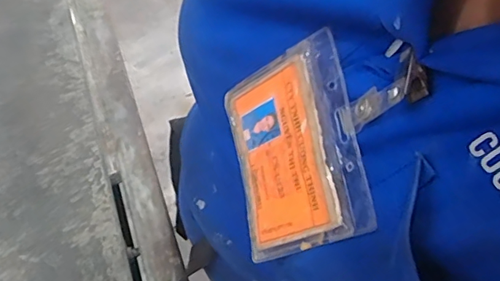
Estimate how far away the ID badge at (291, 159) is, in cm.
25.6
